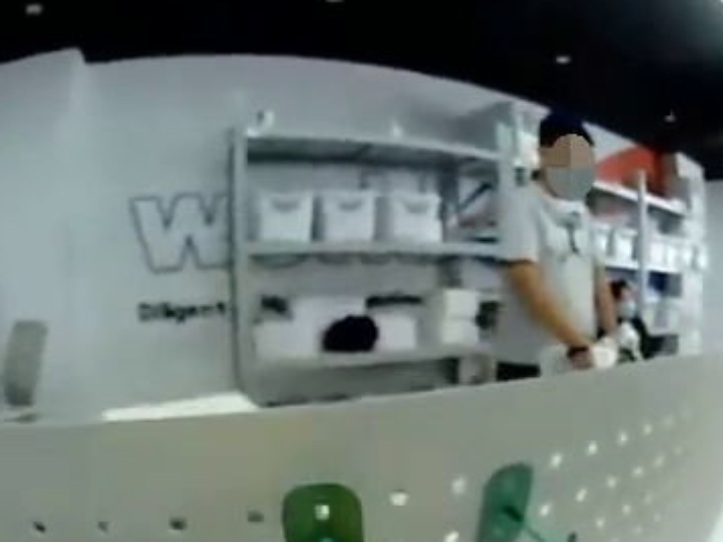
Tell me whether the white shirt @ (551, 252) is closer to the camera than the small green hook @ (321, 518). No
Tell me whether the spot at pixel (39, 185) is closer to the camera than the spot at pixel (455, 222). Yes
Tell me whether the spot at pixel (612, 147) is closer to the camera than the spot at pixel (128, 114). No
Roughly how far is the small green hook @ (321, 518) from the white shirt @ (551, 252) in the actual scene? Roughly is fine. 5 feet
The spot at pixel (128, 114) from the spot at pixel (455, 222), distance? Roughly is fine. 7 feet
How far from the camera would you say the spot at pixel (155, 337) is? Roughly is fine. 8 feet
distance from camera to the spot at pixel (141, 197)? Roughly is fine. 7 feet
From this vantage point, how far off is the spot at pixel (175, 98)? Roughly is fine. 8 feet
